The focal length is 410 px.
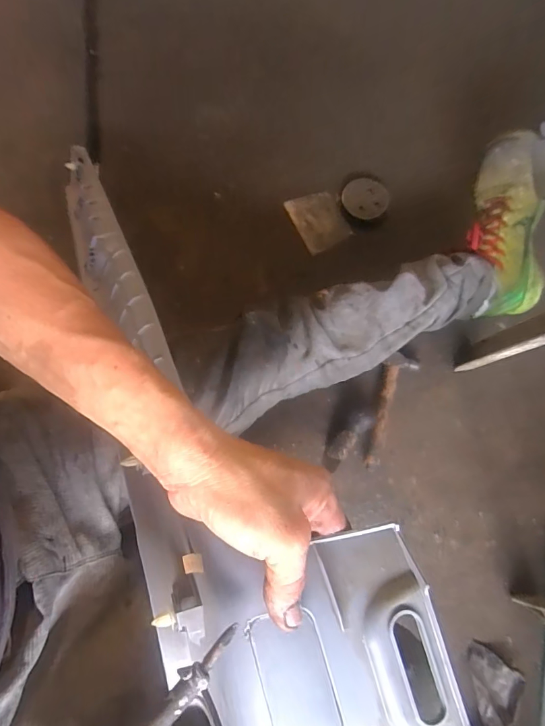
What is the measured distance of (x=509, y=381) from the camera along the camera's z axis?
70.6cm

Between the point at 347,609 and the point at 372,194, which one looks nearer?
the point at 347,609

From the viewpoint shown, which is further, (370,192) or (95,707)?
(370,192)

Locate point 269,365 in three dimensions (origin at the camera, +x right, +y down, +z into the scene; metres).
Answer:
(-0.005, 0.004, 0.470)

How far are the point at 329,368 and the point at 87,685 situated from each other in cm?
40.6

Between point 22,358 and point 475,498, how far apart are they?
67.0 centimetres

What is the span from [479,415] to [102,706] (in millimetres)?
639

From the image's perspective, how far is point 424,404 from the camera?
0.697m

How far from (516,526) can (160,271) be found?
0.714 meters

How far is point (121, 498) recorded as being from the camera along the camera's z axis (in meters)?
0.398

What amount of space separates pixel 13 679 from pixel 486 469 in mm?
662

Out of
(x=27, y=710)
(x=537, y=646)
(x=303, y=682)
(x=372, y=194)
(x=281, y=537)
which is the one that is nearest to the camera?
(x=281, y=537)

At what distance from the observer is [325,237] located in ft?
2.537

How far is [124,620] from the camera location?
0.348 meters

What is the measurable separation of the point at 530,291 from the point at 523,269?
0.164 ft

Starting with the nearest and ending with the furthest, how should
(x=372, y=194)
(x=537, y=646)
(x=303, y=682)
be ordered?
(x=303, y=682) < (x=537, y=646) < (x=372, y=194)

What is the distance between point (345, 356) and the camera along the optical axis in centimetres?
55.4

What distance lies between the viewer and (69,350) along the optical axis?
0.224 m

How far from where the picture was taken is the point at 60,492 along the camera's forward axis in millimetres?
364

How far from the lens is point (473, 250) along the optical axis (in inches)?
25.04

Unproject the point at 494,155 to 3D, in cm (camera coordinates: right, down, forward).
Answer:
(30.8, -29.0, 61.5)

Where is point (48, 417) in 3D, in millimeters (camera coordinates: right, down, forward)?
(-211, 52, 371)

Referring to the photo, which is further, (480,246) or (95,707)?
(480,246)
